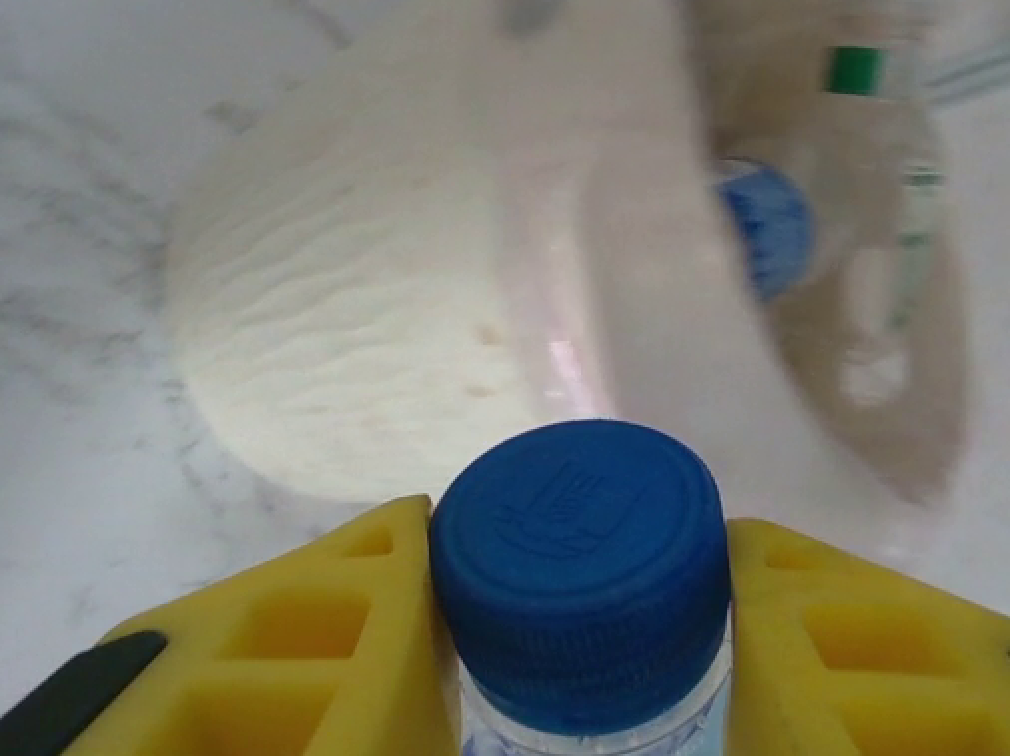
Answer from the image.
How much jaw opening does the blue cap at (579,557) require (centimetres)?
Something like 2.9cm.
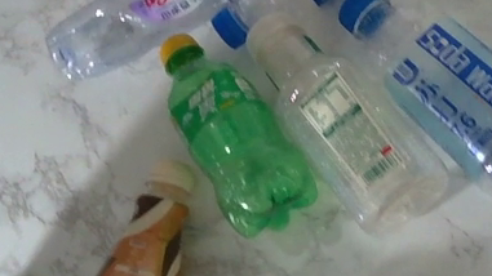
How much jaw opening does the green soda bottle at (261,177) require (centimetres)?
Something like 5.7cm.
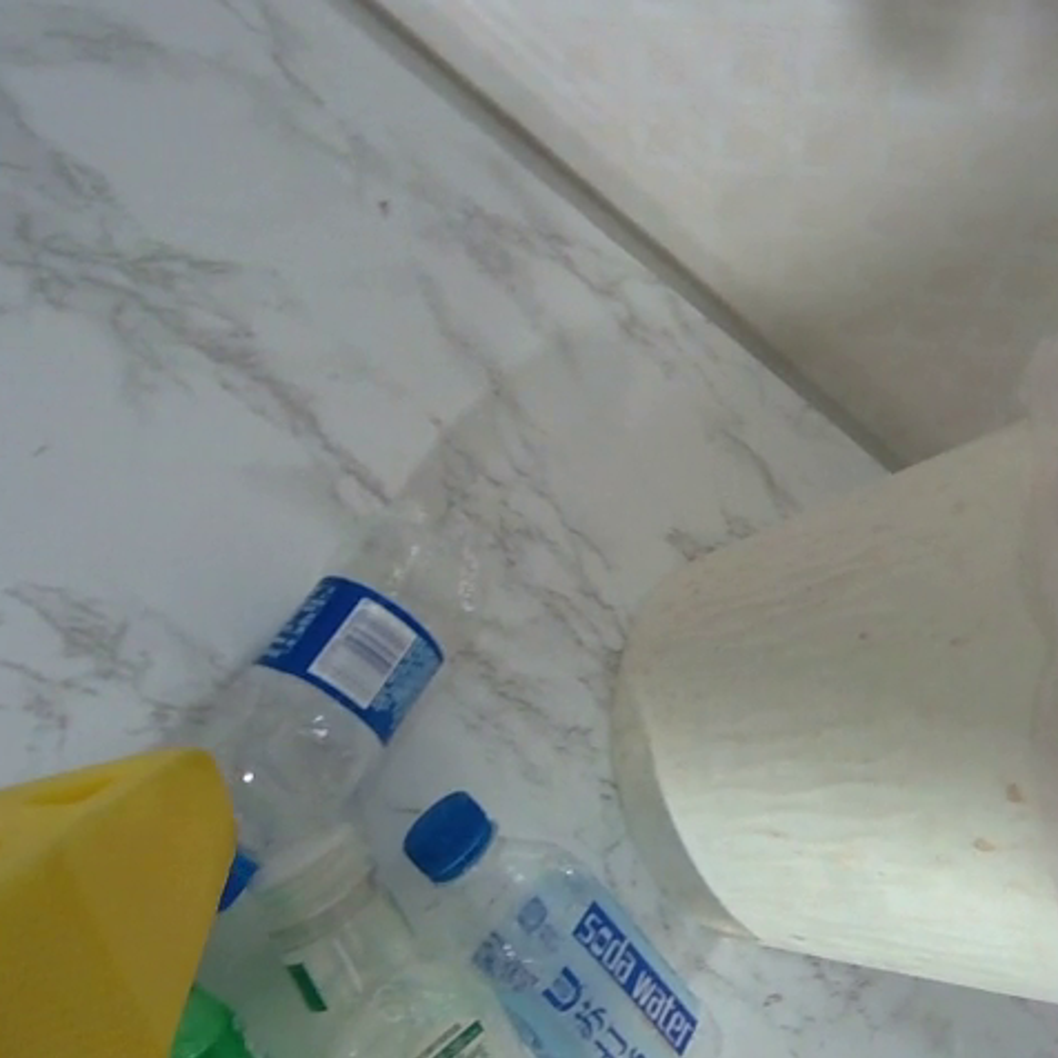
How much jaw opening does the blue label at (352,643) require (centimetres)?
Something like 5.4cm.
